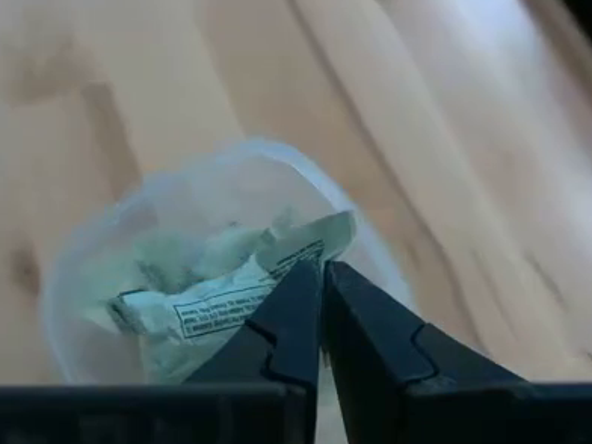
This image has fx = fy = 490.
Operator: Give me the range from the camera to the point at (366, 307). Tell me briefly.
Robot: 8.4 cm from the camera.
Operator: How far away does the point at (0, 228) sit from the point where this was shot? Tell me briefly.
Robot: I'd estimate 17.4 cm.
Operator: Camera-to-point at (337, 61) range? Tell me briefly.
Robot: It's about 22.0 cm away.
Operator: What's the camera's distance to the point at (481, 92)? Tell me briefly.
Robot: That's 22.8 cm.
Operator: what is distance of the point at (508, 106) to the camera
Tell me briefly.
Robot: Roughly 22.7 cm.
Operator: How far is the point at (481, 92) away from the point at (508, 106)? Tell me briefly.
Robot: About 1.4 cm apart.
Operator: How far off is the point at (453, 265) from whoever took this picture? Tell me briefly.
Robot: 19.8 cm, roughly.
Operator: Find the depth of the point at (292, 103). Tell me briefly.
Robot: Estimated at 20.9 cm.
